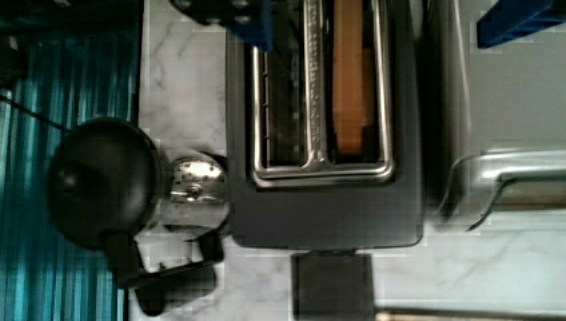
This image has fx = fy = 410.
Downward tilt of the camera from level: 72°
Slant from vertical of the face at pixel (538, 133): 84°
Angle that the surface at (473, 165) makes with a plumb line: 68°
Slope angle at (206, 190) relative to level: 88°
